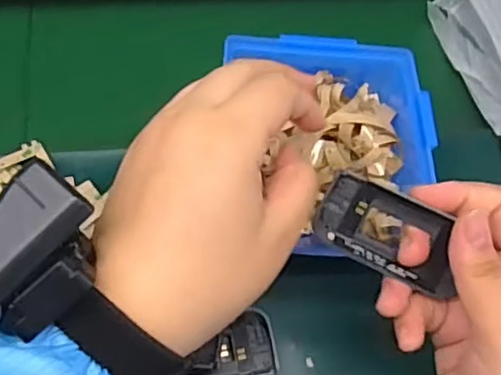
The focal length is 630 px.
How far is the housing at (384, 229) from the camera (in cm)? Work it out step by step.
Opposite edges: (314, 216), (456, 290)
True span ≈ 7.5 cm
Span in the image = √((456 - 314)² + (290 - 216)²) = 160 px
Distance from the camera = focal length · true span / span in the image = 630 · 7.5 / 160 = 29.5 cm
